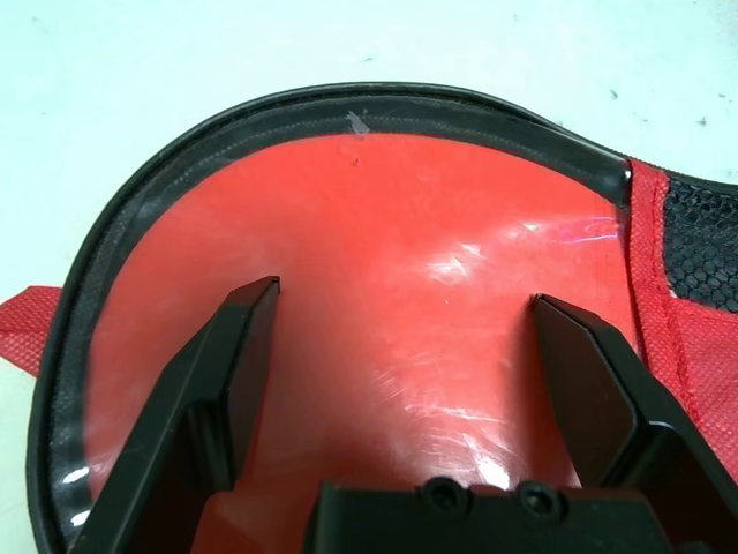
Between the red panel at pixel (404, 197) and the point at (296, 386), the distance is 6.8 cm.
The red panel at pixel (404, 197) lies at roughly 14.7 cm from the camera.
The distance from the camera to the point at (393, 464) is 11.8 cm.
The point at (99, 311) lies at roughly 12.6 cm from the camera.
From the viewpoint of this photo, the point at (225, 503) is 11.1 cm away.
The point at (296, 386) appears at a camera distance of 12.3 cm.
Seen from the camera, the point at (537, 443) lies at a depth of 12.3 cm.
